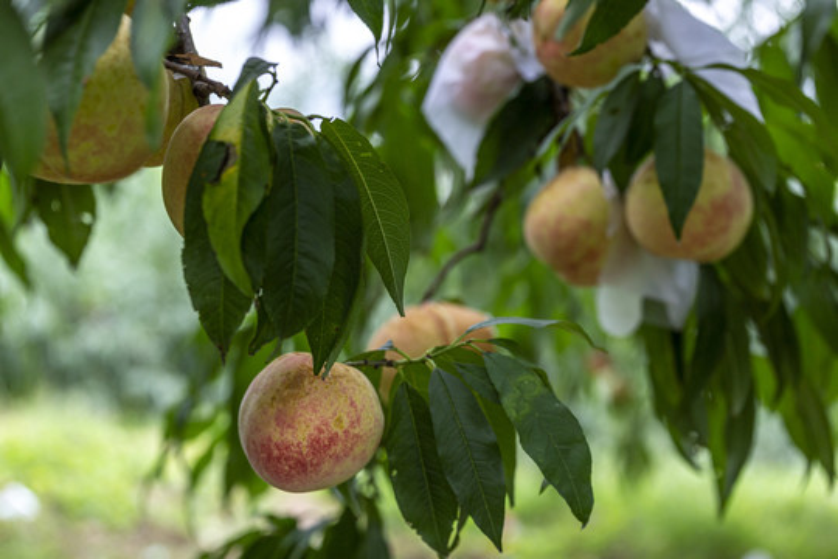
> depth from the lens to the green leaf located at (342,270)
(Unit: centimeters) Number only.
61.5
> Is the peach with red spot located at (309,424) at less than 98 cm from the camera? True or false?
True
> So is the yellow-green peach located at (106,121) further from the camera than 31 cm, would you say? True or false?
True
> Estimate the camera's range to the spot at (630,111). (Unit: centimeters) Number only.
91.7
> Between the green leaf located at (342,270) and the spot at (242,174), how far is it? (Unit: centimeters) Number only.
7.7
